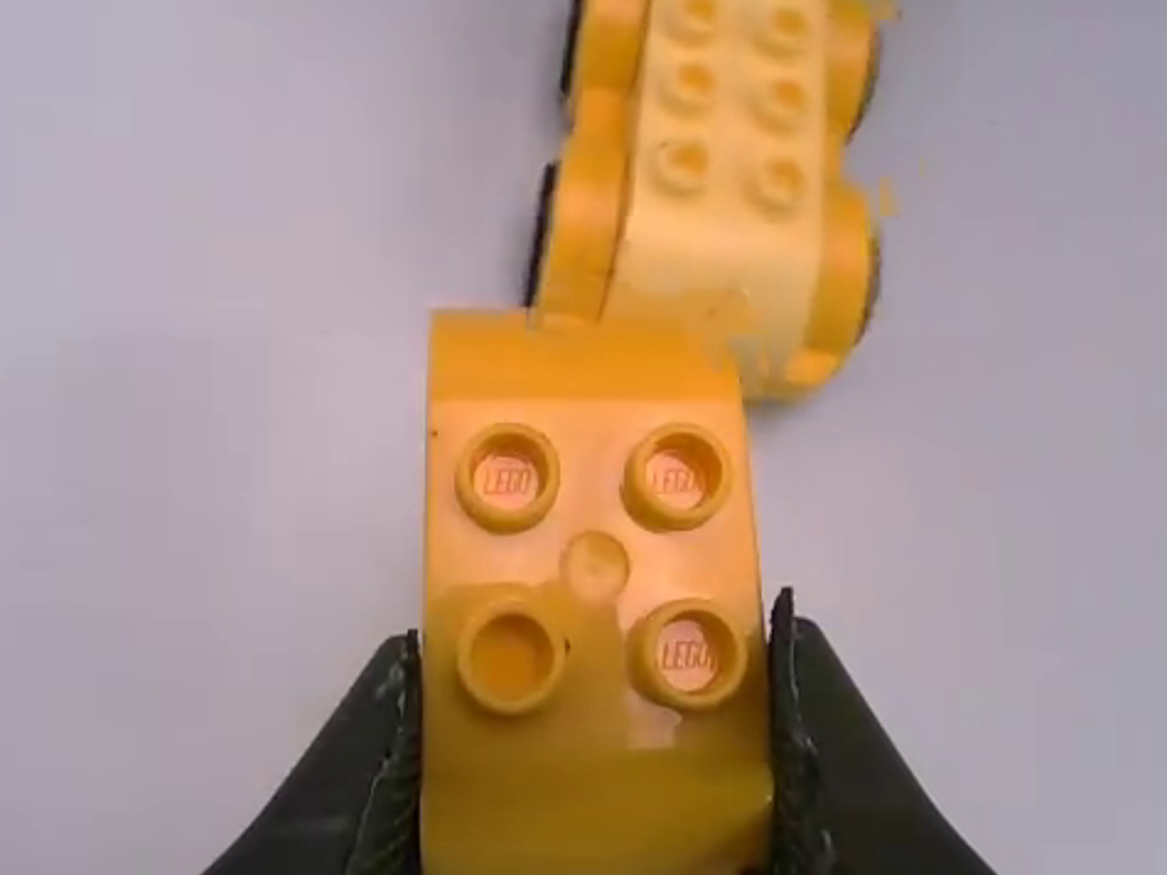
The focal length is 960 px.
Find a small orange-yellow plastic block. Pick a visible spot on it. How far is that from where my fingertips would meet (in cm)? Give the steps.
Where the fingertips would meet: pixel (551, 691), depth ≈ 9.5 cm
Small orange-yellow plastic block: pixel (593, 642), depth ≈ 8.9 cm
Forward = object depth − fingertip depth = 8.9 − 9.5 = -0.6 cm
Right of the fingertips ≈ 0.4 cm
Down from the fingertips ≈ -0.7 cm
Straight-line distance = √(forward² + right² + down²) = √((-0.6)² + 0.4² + (-0.7)²) = 1.0 cm
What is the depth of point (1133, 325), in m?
0.198
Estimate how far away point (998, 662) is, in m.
0.169
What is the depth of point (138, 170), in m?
0.192
